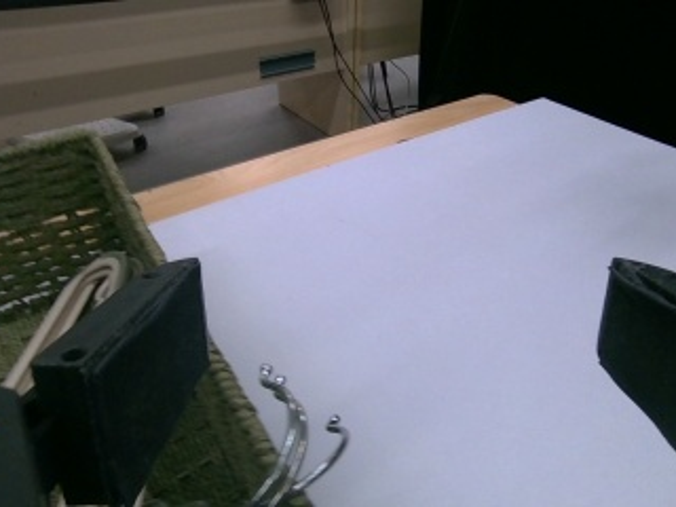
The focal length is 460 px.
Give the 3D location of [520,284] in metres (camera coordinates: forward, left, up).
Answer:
(0.364, -0.148, -0.025)

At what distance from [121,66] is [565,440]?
142.1 cm

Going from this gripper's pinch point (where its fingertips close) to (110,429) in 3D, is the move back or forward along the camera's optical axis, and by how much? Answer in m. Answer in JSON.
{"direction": "back", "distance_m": 0.049}

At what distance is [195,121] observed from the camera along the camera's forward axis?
6.816 ft

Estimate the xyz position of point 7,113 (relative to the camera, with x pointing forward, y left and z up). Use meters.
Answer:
(1.207, 0.851, 0.362)

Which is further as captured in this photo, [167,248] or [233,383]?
[167,248]

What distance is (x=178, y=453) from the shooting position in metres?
0.253

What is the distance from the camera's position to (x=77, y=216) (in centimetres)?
32.5

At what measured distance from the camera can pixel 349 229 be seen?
421 mm

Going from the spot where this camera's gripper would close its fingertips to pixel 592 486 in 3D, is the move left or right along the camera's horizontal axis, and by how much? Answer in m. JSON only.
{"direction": "right", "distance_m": 0.123}

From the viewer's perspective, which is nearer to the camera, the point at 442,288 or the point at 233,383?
the point at 233,383

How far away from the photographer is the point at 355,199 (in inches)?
18.09

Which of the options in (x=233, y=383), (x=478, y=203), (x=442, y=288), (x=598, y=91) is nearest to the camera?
(x=233, y=383)

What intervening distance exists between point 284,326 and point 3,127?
1.274 m

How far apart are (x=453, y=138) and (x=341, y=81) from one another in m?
1.328

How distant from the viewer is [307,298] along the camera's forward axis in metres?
0.350

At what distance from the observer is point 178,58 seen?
1369mm

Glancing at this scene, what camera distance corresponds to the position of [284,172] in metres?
0.542

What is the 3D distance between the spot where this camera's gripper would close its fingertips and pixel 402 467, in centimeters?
17.6

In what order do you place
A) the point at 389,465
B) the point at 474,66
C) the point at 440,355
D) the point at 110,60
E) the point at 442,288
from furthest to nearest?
1. the point at 474,66
2. the point at 110,60
3. the point at 442,288
4. the point at 440,355
5. the point at 389,465

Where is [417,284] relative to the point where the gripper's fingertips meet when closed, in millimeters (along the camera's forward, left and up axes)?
(252, -50, -17)

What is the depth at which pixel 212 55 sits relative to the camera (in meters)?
1.419

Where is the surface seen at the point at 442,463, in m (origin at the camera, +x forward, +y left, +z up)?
(0.250, -0.058, -0.116)

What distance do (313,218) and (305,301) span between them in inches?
4.28

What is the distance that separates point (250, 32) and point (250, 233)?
4.082 ft

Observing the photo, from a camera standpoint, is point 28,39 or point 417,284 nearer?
point 417,284
